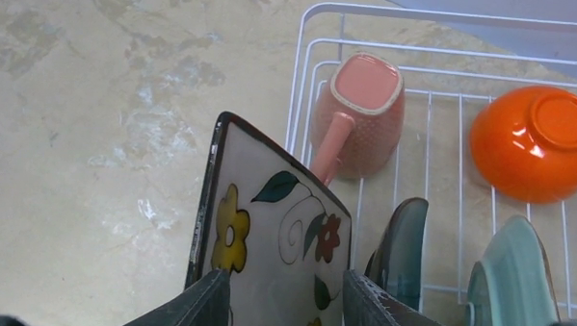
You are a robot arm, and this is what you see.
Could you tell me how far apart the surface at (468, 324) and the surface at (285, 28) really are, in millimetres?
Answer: 358
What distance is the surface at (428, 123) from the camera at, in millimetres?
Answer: 430
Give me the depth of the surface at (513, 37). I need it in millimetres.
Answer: 445
